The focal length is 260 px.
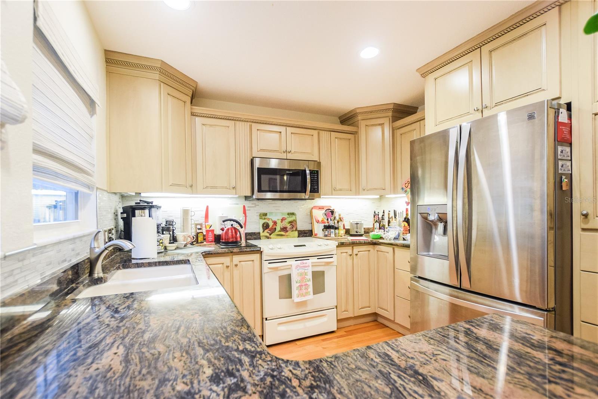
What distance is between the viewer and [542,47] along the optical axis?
5.17ft

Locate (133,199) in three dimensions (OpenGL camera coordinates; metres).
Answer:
(-1.63, 0.00, -2.56)

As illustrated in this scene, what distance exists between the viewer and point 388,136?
3.23 meters

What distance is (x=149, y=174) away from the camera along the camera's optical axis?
2.15 m

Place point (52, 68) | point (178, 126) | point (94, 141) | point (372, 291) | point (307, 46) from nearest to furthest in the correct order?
point (52, 68) < point (94, 141) < point (307, 46) < point (178, 126) < point (372, 291)

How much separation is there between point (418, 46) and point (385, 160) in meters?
1.41

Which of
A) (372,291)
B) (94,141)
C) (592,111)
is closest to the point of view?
(592,111)

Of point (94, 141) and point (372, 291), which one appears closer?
point (94, 141)

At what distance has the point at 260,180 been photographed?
287cm

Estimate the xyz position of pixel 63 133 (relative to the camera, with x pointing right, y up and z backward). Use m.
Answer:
(-1.09, 0.30, -1.20)

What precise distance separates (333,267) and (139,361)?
2.36 meters

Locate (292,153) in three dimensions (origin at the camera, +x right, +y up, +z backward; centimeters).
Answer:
(-8, 54, -309)

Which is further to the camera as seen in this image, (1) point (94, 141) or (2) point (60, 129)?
(1) point (94, 141)

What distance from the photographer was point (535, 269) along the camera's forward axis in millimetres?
1452

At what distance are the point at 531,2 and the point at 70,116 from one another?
267 centimetres

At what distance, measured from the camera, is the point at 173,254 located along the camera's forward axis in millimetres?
2064

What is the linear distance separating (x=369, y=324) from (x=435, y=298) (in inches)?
47.3

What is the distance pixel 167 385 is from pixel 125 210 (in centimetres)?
202

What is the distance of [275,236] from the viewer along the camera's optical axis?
3221 mm

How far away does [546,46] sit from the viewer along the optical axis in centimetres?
156

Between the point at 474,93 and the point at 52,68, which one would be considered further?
the point at 474,93

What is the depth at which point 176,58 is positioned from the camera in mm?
2150

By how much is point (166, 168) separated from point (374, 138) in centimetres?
239
